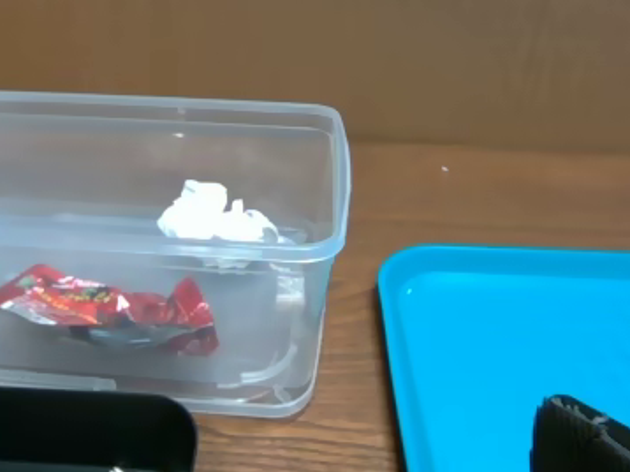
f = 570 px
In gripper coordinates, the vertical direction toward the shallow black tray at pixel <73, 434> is down.
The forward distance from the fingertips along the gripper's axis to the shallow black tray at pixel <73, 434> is 12 centimetres.
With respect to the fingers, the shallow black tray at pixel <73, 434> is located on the left.
